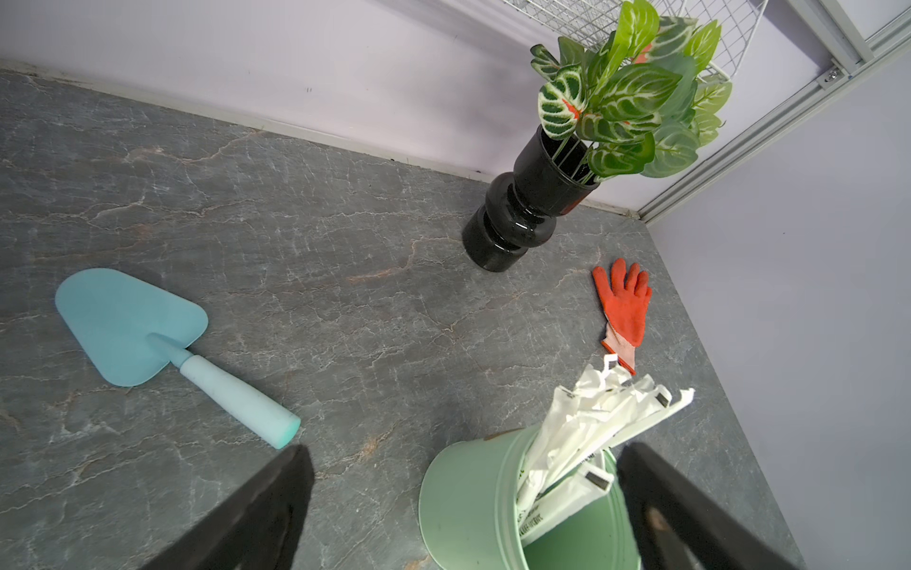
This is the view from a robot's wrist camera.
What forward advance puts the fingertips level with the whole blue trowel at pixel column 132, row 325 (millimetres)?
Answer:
153
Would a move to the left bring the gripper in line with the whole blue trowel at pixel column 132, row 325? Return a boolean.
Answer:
True
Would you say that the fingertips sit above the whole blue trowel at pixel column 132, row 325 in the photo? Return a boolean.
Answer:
False
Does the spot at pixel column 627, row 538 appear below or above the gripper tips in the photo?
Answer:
Below
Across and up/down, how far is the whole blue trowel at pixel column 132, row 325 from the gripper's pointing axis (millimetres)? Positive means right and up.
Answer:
[-265, -59]
